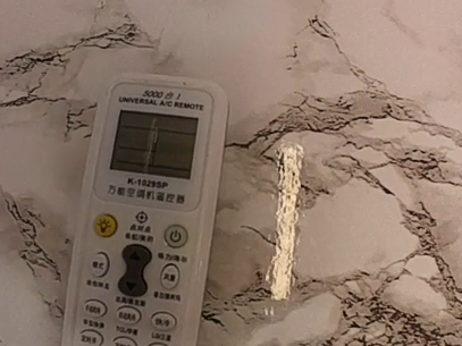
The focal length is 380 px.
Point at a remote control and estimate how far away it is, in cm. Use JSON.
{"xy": [137, 273], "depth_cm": 12.8}
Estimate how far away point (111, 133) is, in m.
0.137
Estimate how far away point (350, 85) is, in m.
0.156
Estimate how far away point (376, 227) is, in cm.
14.8
